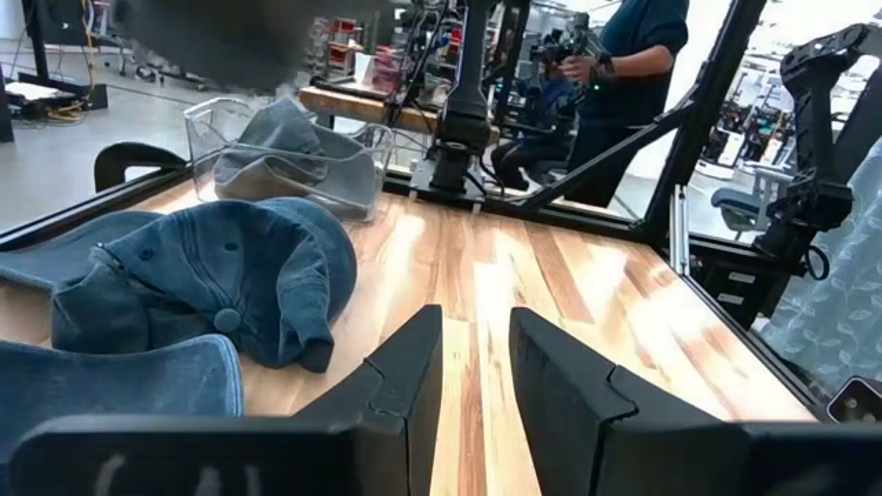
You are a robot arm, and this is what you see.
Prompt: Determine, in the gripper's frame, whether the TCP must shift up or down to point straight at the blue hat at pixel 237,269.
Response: down

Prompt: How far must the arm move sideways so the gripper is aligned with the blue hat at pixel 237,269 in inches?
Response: left 6.8 in

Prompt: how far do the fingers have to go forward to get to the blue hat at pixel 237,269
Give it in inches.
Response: about 9.0 in

